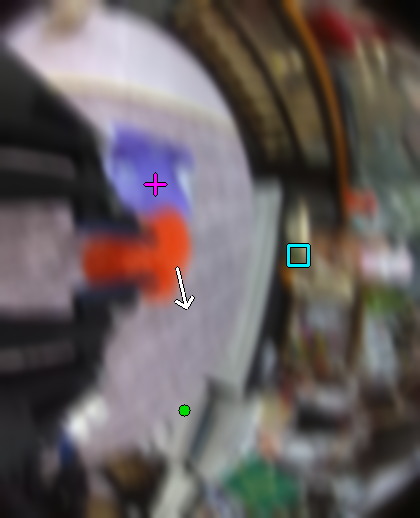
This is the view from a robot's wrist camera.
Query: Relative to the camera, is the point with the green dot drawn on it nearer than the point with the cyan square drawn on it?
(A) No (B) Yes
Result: B
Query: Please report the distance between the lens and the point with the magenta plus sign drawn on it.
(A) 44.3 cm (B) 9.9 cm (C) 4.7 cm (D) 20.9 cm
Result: D
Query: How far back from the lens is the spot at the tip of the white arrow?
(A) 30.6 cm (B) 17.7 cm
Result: A
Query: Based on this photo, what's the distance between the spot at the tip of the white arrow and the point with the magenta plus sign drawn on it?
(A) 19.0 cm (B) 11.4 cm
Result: A
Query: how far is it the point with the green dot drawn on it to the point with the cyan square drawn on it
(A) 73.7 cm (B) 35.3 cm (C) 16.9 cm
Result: A
